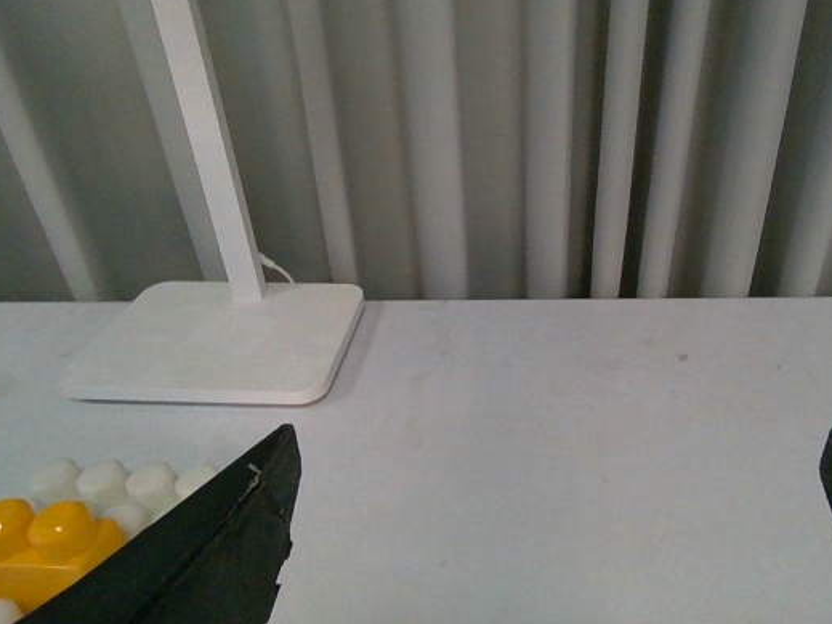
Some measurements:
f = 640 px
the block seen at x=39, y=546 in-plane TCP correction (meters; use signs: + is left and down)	[+0.225, +0.183]
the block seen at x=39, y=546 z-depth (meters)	0.301
